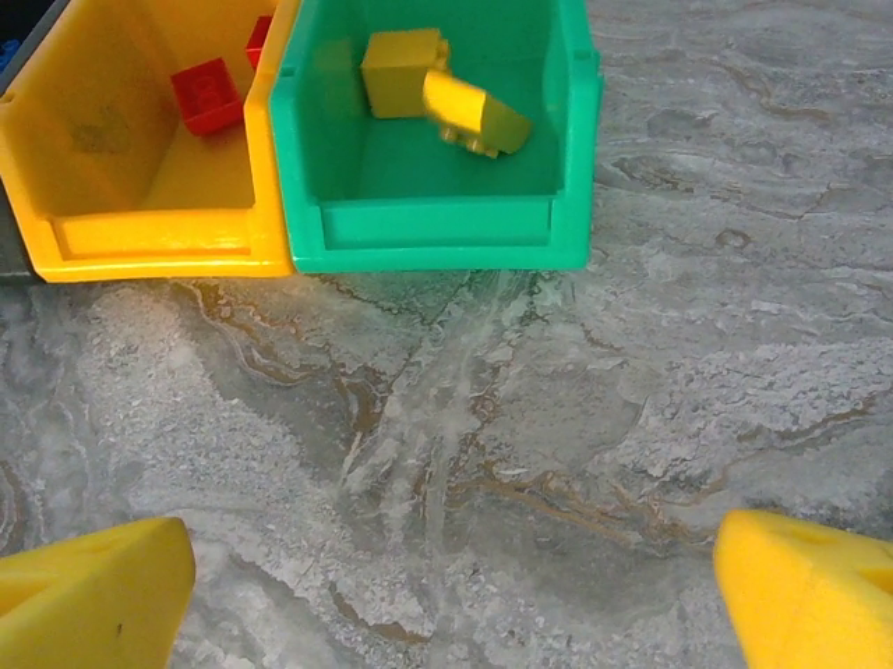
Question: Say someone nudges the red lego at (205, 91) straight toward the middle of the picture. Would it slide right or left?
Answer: Right.

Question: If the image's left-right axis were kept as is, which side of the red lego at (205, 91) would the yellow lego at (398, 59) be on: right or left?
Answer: Right.

